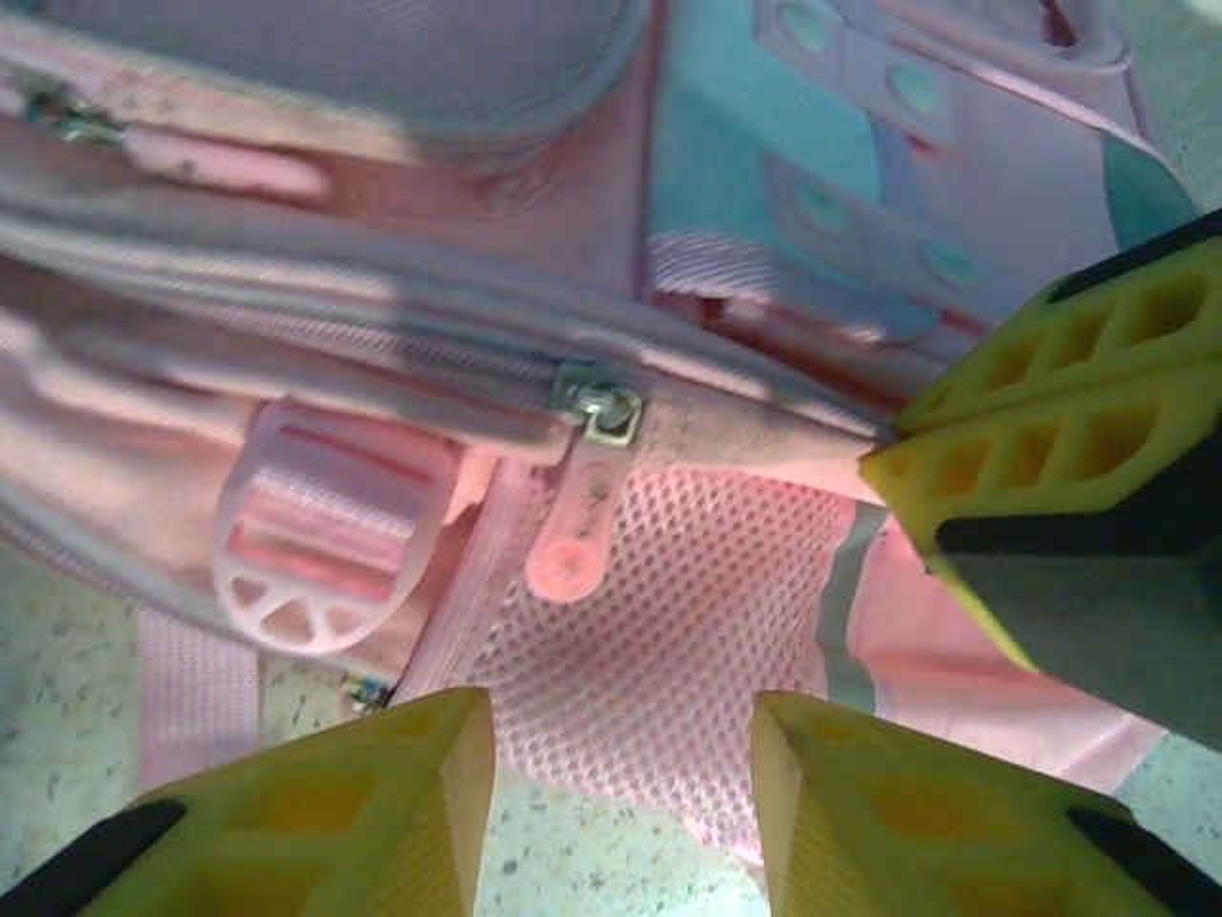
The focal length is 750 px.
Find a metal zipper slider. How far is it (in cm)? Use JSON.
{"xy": [569, 553], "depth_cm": 12.2}
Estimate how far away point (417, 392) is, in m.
0.12
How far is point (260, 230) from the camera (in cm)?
11.9
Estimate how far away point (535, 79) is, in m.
0.14
